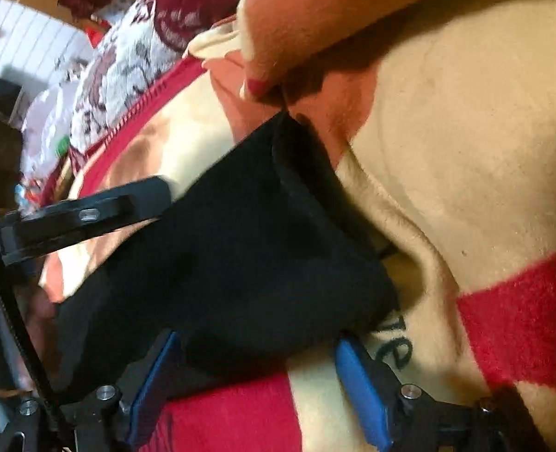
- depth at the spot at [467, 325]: 8.6 centimetres
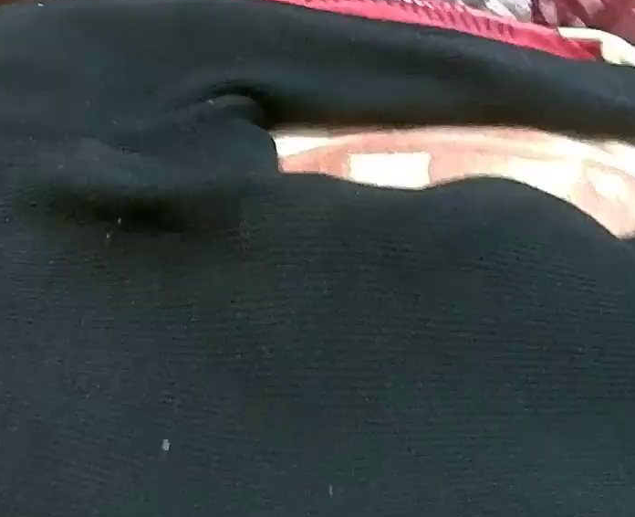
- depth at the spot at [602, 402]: 11.1 centimetres
